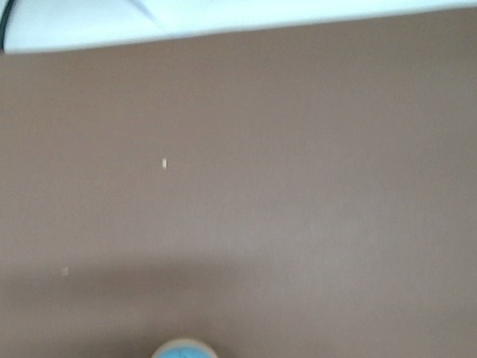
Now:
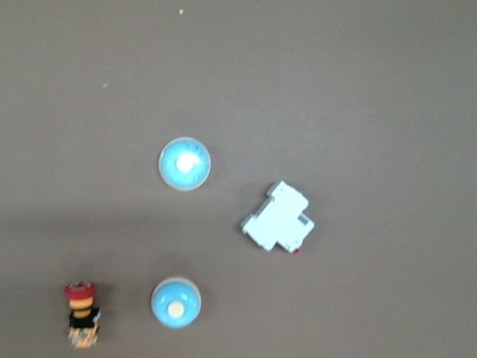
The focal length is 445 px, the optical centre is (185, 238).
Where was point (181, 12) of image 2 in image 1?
[165, 163]
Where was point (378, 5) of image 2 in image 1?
[446, 128]
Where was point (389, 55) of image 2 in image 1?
[473, 195]
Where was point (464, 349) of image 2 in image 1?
out of view
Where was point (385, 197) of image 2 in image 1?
out of view
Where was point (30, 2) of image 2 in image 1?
out of view
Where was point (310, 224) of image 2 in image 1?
out of view
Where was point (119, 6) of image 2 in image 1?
[79, 164]
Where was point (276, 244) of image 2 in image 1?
out of view
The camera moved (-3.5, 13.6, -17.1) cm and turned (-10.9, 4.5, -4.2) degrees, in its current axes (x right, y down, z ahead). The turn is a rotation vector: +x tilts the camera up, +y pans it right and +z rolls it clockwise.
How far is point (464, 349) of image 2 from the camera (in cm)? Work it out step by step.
Match in image 1: out of view, so can't triangulate
Depth ≈ 59.3 cm
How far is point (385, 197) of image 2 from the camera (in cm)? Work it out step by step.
Match in image 1: out of view, so can't triangulate
Depth ≈ 56.6 cm
